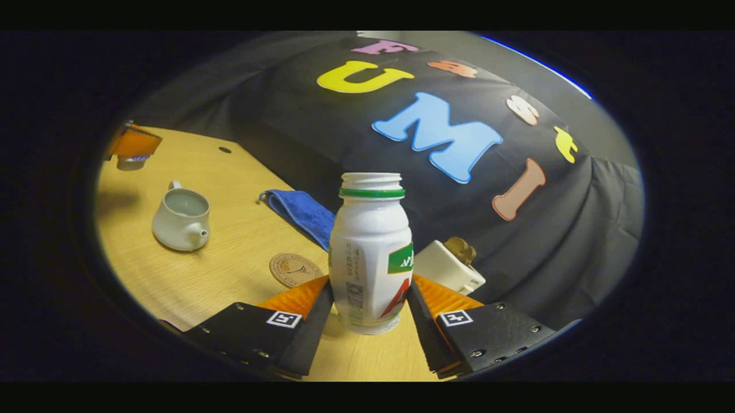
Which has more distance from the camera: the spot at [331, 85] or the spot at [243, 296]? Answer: spot at [331, 85]
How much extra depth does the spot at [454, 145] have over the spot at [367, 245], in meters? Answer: 0.371
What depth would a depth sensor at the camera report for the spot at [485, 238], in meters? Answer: 0.510
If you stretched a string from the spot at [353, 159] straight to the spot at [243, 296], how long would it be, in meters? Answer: 0.506
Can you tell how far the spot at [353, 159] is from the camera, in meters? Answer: 0.542
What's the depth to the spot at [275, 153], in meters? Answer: 0.593
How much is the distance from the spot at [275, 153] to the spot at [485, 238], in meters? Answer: 0.794
